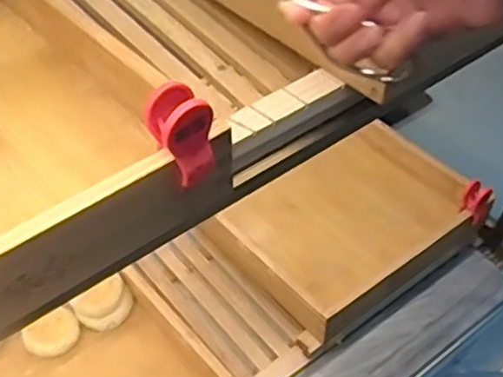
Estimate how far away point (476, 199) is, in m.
0.82
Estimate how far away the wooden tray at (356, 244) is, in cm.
88.0
